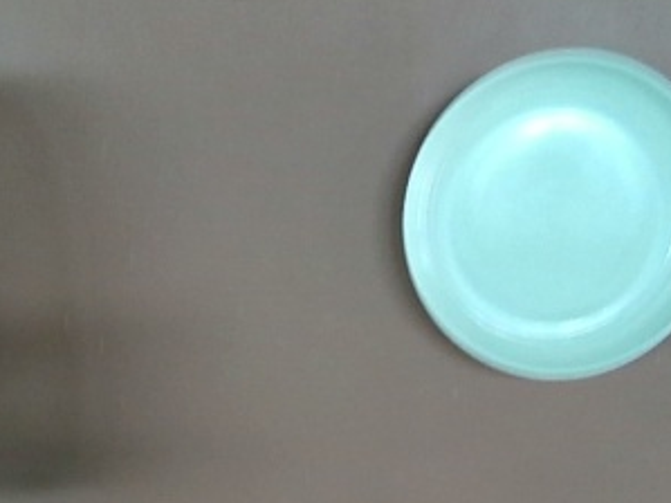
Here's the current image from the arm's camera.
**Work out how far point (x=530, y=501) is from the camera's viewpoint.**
0.588 meters

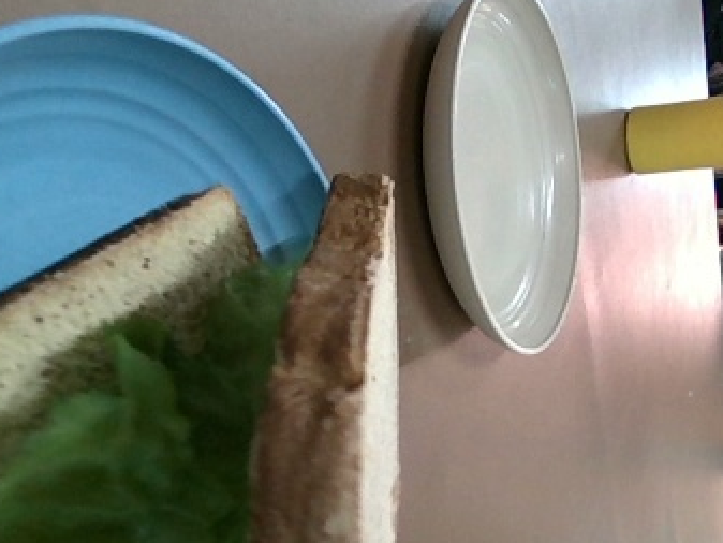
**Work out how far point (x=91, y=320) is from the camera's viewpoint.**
0.203 meters

